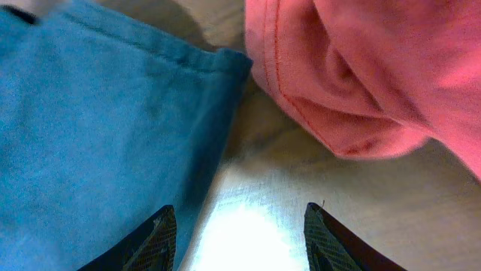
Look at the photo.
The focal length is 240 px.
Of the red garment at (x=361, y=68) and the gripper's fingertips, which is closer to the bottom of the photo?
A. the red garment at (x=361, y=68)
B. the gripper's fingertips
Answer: B. the gripper's fingertips
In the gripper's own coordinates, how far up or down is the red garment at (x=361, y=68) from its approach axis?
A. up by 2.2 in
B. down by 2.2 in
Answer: A. up by 2.2 in
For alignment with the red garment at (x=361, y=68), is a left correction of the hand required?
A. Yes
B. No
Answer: B. No
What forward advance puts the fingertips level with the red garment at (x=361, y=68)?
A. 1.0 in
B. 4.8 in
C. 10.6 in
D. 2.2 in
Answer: A. 1.0 in
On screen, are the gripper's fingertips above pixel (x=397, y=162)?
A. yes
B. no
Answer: B. no
